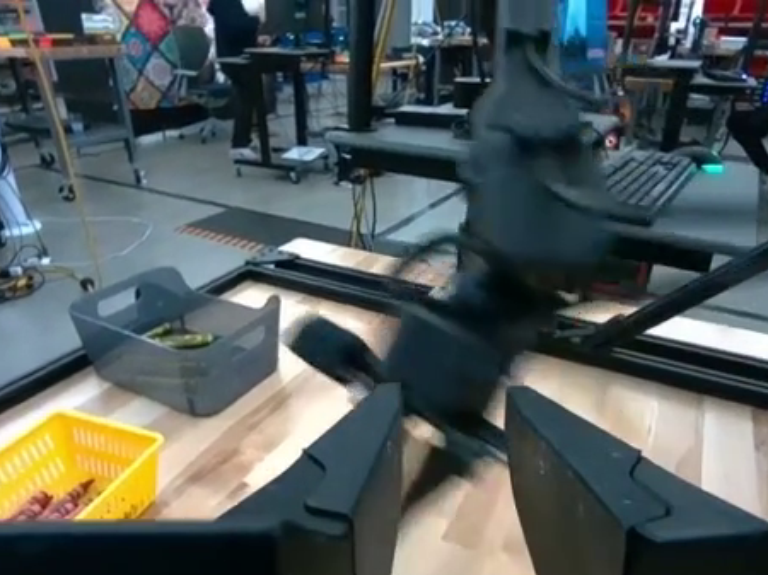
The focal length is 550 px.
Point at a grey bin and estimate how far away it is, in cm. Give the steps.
Pixel: (193, 381)
Edge pixels: (71, 310), (275, 367)
Size in pixels = √((275 − 71)² + (367 − 310)²) = 212 px
Physical size ≈ 21.9 cm
Depth = focal length × physical size ÷ size in pixels = 550 × 21.9 ÷ 212 = 56.8 cm
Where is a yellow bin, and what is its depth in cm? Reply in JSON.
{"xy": [81, 449], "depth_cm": 46.1}
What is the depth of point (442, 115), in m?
1.163
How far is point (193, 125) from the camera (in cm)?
558.8
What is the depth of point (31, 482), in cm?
44.0
